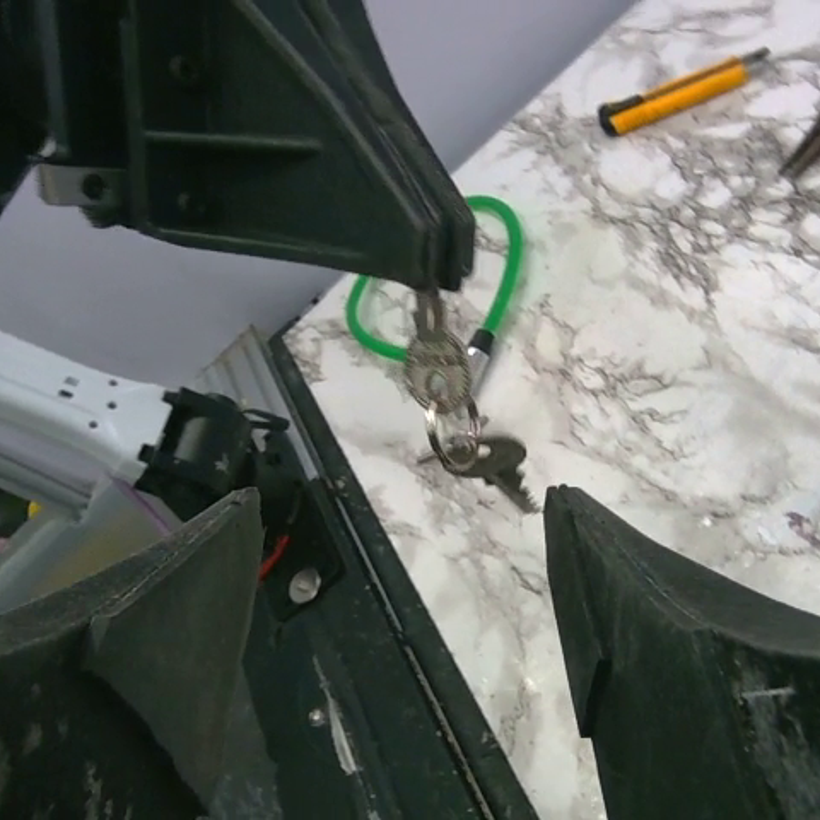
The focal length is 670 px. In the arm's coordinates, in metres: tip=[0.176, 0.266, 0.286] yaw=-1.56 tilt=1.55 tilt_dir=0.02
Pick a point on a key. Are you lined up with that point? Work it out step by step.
Key: at (436, 359)
Spot straight below the gripper: (705, 746)
Gap right in the image ≈ 0.018 m, ignoring height (the point only appears left of the landing spot because of the viewpoint)
Gap up in the image ≈ 0.022 m
Image right, in the arm's axes = (cos(yaw), sin(yaw)) = (cos(-1.56), sin(-1.56)) = (0.011, -1.000)
Image up, in the arm's axes = (-sin(yaw), cos(yaw)) = (1.000, 0.011)
Move = gap right × image right + gap up × image up = 0.018 × (0.011, -1.000) + 0.022 × (1.000, 0.011) = (0.022, -0.018) m
Goal = tip + move = (0.176, 0.266) + (0.022, -0.018) = (0.198, 0.248) m
Distance to move = √(0.022² + (-0.018)²) = 0.028 m
Lined up (within 0.02 m)? 0.028 ≥ 0.02, so no
